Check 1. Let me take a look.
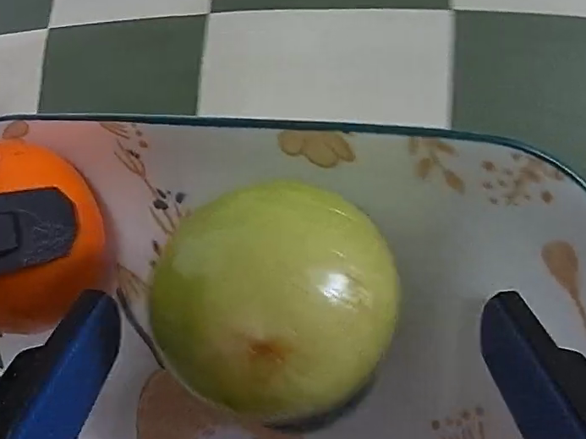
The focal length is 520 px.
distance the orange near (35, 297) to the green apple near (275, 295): 0.083m
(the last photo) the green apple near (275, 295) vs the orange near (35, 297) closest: The green apple
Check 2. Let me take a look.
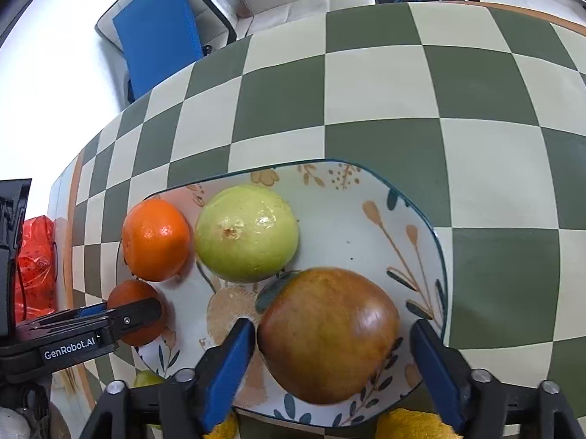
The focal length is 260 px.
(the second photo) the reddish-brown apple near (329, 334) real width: 0.050m
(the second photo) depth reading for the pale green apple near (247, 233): 0.110m
